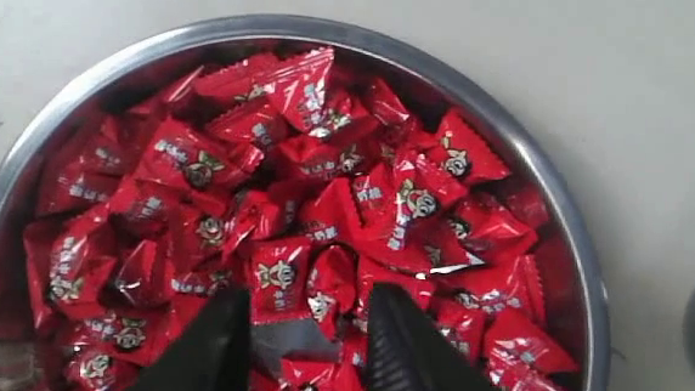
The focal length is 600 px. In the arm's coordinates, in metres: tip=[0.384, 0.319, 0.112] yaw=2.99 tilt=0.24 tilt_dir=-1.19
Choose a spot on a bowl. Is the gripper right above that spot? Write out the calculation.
Bowl: at (142, 67)
Spot straight below the gripper: (343, 207)
Gap right in the image ≈ -0.072 m
Gap up in the image ≈ 0.052 m
Image right, in the arm's axes = (cos(yaw), sin(yaw)) = (cos(2.99), sin(2.99)) = (-0.989, 0.151)
Image up, in the arm's axes = (-sin(yaw), cos(yaw)) = (-0.151, -0.989)
Move = gap right · image right + gap up · image up = -0.072 · (-0.989, 0.151) + 0.052 · (-0.151, -0.989) = (0.063, -0.062) m
Target = tip + move = (0.384, 0.319) + (0.063, -0.062) = (0.447, 0.257) m
Distance to move = √(0.063² + (-0.062)²) = 0.088 m
Lined up (within 0.02 m)? 0.088 ≥ 0.02, so no
